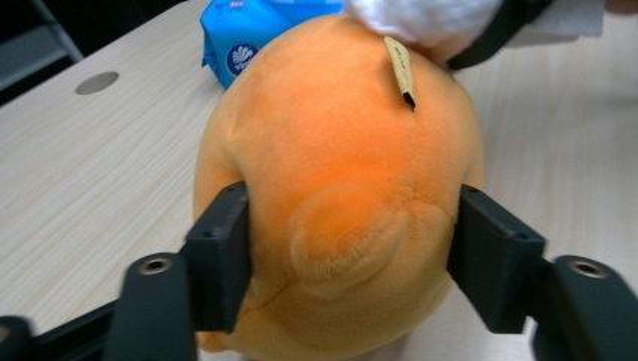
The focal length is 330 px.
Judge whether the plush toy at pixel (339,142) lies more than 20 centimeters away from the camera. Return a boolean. false
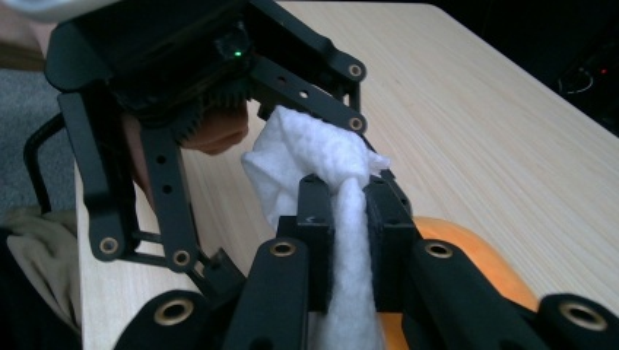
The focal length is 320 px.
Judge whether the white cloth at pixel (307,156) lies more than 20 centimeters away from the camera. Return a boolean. false
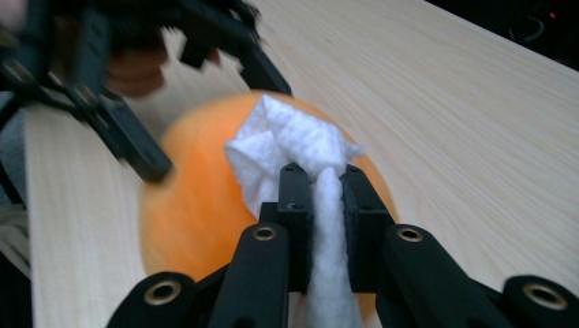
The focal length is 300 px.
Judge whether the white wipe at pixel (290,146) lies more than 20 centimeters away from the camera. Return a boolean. false
